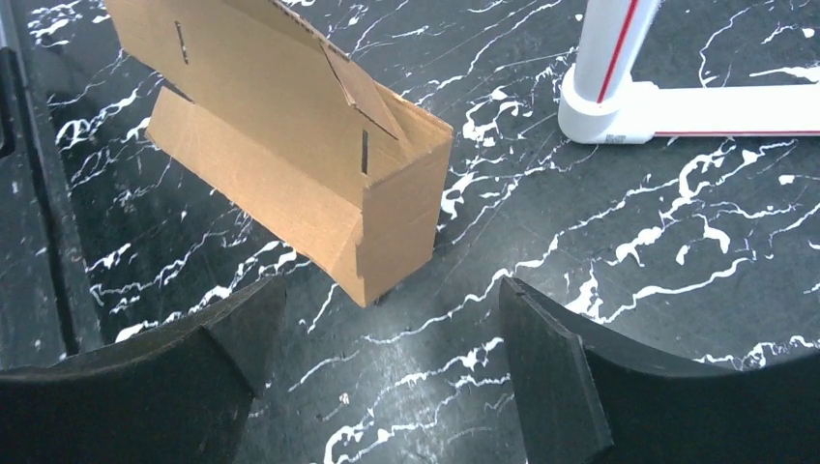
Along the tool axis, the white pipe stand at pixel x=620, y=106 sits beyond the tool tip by 10.1cm.
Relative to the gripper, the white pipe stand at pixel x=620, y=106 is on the right.
